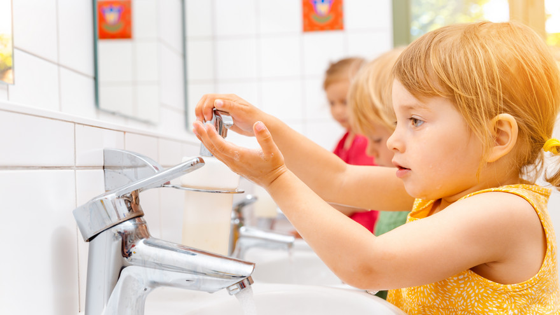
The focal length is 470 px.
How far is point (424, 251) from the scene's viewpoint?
54cm

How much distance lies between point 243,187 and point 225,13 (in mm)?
928

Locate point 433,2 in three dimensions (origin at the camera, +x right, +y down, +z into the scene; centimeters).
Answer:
(70, -70, 212)

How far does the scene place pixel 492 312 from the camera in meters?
0.59

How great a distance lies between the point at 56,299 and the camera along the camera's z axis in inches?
20.1

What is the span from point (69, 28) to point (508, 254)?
71 centimetres

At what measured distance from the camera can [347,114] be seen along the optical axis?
1685 millimetres

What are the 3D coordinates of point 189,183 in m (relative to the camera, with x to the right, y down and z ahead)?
(-0.10, 0.03, 0.52)

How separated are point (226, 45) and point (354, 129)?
2.83 ft

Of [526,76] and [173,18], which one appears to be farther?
[173,18]

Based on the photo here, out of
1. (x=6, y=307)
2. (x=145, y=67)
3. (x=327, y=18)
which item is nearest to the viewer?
(x=6, y=307)

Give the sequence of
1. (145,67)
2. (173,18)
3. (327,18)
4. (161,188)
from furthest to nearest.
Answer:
(327,18) → (173,18) → (145,67) → (161,188)

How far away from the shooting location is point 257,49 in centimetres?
202

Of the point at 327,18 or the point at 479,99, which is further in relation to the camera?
the point at 327,18

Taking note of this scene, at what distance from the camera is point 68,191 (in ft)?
1.76

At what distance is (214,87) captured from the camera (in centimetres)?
202

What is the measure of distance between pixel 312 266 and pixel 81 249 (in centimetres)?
75

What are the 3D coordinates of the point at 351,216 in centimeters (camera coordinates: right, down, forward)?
(24, 19, 154)

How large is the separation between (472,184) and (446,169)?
0.05 meters

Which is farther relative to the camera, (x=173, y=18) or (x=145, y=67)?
(x=173, y=18)

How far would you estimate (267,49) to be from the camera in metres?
2.02

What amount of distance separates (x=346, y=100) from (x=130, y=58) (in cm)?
88

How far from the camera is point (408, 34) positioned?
1.97 meters
